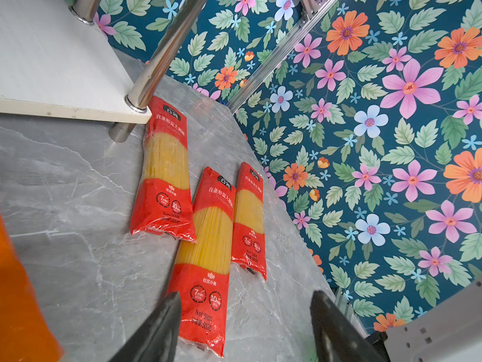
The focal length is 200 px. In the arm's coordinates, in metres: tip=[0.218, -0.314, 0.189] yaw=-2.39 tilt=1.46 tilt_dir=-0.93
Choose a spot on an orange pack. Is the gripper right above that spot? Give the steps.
Orange pack: pixel (10, 338)
Where the gripper would land: below the picture
Gap right in the picture ≈ -0.068 m
Gap up in the picture ≈ 0.005 m
Picture right, in the arm's axes = (cos(yaw), sin(yaw)) = (cos(-2.39), sin(-2.39)) = (-0.731, -0.683)
Picture up, in the arm's axes = (-sin(yaw), cos(yaw)) = (0.683, -0.731)
Move = gap right * picture right + gap up * picture up = -0.068 * (-0.731, -0.683) + 0.005 * (0.683, -0.731) = (0.053, 0.043) m
Goal = tip + move = (0.218, -0.314) + (0.053, 0.043) = (0.271, -0.271) m
Distance to move = sqrt(0.053^2 + 0.043^2) = 0.068 m
Lined up (within 0.02 m)? 0.068 >= 0.02, so no
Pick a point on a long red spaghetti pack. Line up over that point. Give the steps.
Long red spaghetti pack: pixel (163, 207)
Where the gripper would land: below the picture
Gap right in the picture ≈ -0.018 m
Gap up in the picture ≈ 0.164 m
Picture right, in the arm's axes = (cos(yaw), sin(yaw)) = (cos(-2.39), sin(-2.39)) = (-0.731, -0.683)
Picture up, in the arm's axes = (-sin(yaw), cos(yaw)) = (0.683, -0.731)
Move = gap right * picture right + gap up * picture up = -0.018 * (-0.731, -0.683) + 0.164 * (0.683, -0.731) = (0.125, -0.108) m
Goal = tip + move = (0.218, -0.314) + (0.125, -0.108) = (0.343, -0.422) m
Distance to move = sqrt(0.125^2 + (-0.108)^2) = 0.165 m
Lined up before moving (within 0.02 m)? 0.165 >= 0.02, so no
